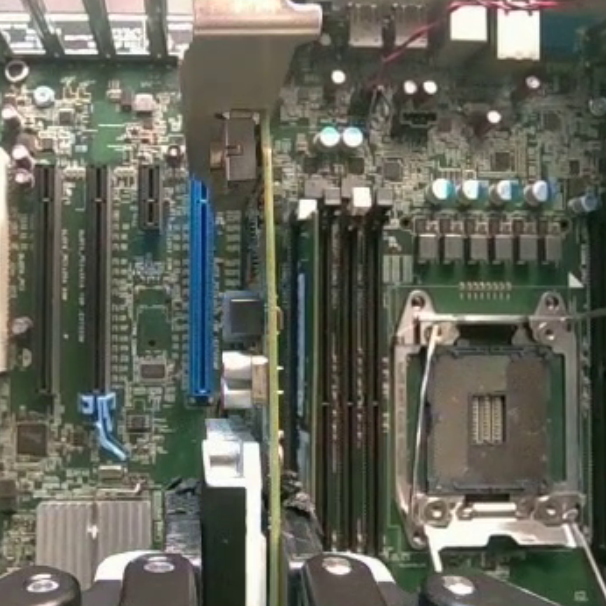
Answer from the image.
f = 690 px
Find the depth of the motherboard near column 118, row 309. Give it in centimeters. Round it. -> 28 cm
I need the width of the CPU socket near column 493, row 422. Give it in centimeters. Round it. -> 8 cm
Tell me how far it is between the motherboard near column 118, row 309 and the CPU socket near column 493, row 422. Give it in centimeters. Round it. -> 16 cm
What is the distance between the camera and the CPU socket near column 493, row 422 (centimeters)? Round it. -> 28 cm
